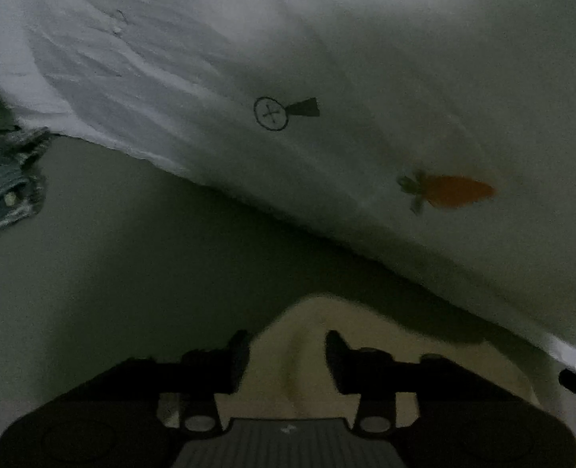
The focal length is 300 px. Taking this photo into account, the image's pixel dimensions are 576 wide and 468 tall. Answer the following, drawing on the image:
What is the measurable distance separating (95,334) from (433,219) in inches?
12.21

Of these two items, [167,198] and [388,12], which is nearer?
[388,12]

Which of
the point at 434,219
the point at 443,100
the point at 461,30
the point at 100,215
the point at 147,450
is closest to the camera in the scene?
the point at 147,450

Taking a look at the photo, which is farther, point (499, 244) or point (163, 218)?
point (163, 218)

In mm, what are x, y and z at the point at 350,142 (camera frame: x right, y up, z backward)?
(47, 71, -217)

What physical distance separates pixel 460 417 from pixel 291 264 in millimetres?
276

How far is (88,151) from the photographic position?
1.142 ft

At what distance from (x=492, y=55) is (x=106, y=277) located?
14.52 inches

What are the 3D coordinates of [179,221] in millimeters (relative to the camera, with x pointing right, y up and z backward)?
(-123, 15, -319)

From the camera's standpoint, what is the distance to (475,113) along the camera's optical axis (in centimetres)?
16.1

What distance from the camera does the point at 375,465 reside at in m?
0.042

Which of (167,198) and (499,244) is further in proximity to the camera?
(167,198)

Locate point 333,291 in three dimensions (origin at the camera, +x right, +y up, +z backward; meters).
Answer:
(0.050, -0.063, -0.319)

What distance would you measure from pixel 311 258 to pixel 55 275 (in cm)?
28.4

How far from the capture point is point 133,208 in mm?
312

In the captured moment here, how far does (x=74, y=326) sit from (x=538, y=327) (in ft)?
1.618

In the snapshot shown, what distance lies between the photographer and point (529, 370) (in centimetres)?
30.6

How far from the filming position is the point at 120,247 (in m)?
0.275

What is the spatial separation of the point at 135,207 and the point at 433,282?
13.44 inches

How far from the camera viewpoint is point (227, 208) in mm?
351

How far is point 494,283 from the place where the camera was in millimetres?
237

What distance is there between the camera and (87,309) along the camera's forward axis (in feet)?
0.731

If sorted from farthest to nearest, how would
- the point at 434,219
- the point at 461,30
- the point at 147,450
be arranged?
the point at 434,219
the point at 461,30
the point at 147,450
